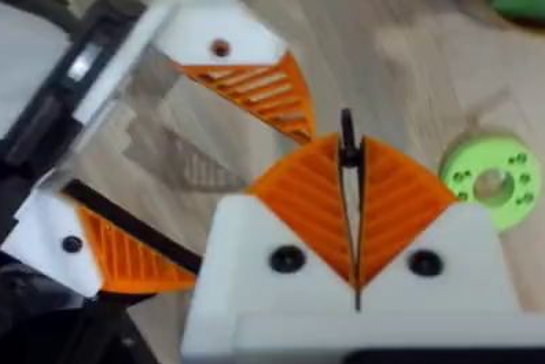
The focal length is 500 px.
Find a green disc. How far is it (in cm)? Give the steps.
Pixel: (492, 171)
Edges: (460, 144), (534, 207)
Span in the image = sqrt((534 - 460)^2 + (207 - 144)^2) = 97 px
Real span: about 9.1 cm
Depth = focal length * real span / span in the image = 500 * 9.1 / 97 = 46.9 cm
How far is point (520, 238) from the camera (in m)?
0.484
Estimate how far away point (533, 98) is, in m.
0.448
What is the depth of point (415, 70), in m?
0.432
